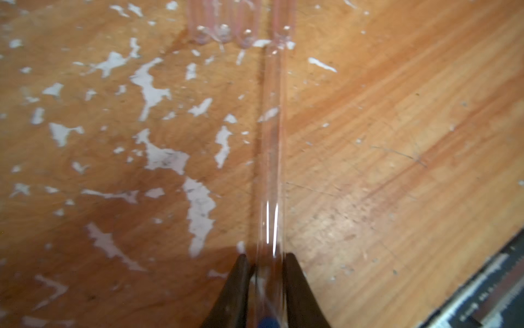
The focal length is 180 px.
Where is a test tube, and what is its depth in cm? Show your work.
Location: (270, 245)
Opposite edges: (259, 185), (282, 185)
Apparent span = 282 - 259 = 23 px
Real span ≈ 1.3 cm
Depth = focal length × real span / apparent span = 180 × 1.3 / 23 = 10.2 cm
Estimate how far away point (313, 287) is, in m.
0.099
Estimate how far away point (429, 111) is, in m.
0.120
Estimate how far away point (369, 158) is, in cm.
11.2
